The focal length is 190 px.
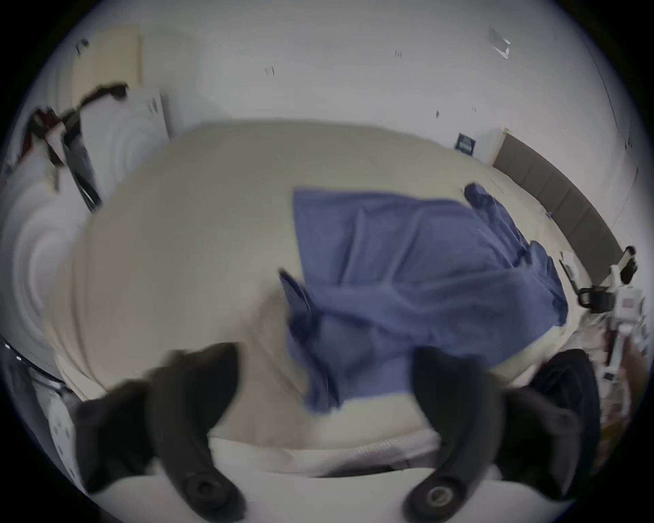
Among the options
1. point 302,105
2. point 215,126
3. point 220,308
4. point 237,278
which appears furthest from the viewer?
point 302,105

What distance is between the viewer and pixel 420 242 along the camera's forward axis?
285 millimetres

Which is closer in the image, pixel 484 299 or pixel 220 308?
pixel 220 308

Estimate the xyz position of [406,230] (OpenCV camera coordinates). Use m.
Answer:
(0.128, -0.052, 0.296)

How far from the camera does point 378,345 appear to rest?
18.2 centimetres

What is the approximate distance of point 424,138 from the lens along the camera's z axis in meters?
0.876

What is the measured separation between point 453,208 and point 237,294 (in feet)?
1.487

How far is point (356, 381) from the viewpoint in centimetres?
16.2

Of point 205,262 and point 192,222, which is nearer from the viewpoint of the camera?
point 205,262

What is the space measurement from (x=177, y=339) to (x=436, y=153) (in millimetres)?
1031

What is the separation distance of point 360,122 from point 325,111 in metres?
0.199

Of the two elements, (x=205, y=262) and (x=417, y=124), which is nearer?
(x=205, y=262)

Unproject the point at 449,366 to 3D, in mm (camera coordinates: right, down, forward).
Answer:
(52, 44, 64)

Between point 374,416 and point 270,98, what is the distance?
1.215m

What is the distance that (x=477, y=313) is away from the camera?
0.704ft

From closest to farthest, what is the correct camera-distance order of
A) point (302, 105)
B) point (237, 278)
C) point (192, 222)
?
point (237, 278) → point (192, 222) → point (302, 105)

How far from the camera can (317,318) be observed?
19.4 centimetres

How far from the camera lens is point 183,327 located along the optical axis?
171 millimetres

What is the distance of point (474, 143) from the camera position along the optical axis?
3.070 ft

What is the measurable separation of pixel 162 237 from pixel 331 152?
439 mm

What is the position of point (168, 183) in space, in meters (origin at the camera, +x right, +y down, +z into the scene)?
(-0.366, -0.183, 0.322)

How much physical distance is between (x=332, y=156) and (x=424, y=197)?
9.73 inches

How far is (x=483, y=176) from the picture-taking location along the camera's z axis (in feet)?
2.214
